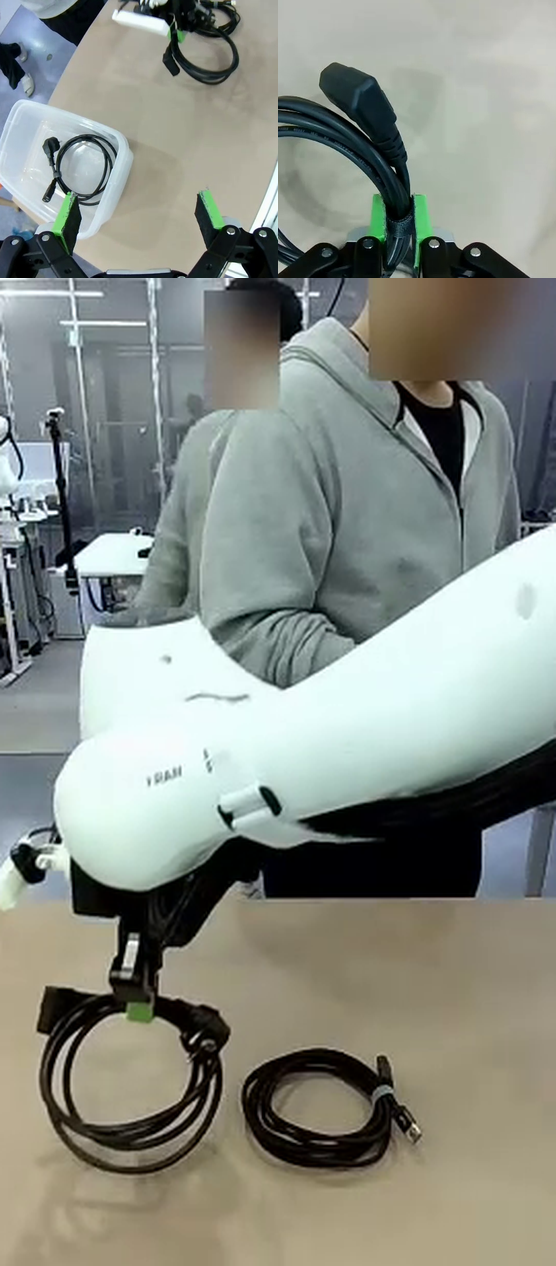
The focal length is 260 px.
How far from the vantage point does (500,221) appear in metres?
0.278

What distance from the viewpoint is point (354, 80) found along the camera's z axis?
0.098m

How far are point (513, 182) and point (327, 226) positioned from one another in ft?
0.657

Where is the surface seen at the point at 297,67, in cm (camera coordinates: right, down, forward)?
(-9.9, -6.2, 19.9)

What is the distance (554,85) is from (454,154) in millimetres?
129

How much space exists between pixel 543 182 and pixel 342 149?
0.241m

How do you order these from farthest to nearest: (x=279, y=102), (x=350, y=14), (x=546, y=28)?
1. (x=546, y=28)
2. (x=350, y=14)
3. (x=279, y=102)

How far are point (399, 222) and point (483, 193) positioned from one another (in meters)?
0.151

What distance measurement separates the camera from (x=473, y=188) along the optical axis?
0.258m

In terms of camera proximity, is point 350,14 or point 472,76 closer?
point 350,14

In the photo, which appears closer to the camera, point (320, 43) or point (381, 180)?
point (381, 180)

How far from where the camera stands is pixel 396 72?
0.215 meters

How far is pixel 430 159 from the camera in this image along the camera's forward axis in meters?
0.242

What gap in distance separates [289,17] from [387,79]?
102 millimetres

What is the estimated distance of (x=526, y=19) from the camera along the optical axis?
0.218 metres

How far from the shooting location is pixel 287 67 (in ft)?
0.647

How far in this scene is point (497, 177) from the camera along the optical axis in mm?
260

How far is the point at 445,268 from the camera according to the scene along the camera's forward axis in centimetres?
8.9

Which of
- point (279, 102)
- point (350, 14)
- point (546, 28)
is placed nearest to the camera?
point (279, 102)

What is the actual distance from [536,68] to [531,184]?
125 mm

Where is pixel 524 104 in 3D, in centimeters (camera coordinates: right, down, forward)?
(10.6, -3.4, 24.2)

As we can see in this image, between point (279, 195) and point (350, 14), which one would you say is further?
point (279, 195)

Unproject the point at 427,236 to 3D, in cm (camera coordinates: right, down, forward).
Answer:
(0.5, 4.3, 10.9)
